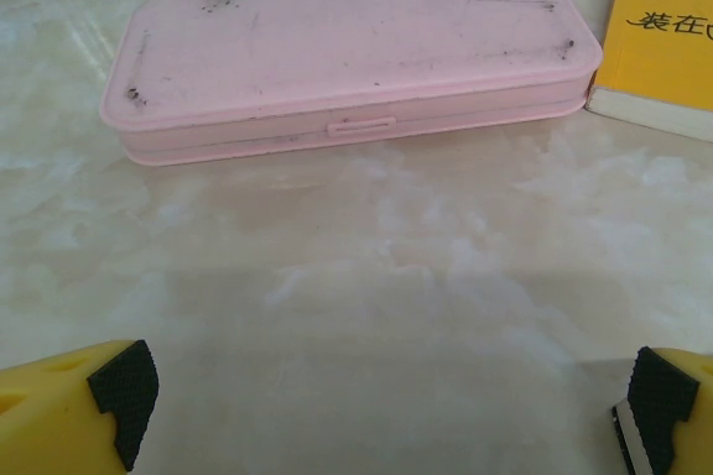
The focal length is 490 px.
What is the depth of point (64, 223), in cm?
18.7
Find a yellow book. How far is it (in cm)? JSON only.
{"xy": [712, 15], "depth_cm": 23.0}
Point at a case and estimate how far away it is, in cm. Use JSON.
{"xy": [347, 59], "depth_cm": 19.8}
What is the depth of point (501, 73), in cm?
19.0
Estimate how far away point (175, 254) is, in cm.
17.8
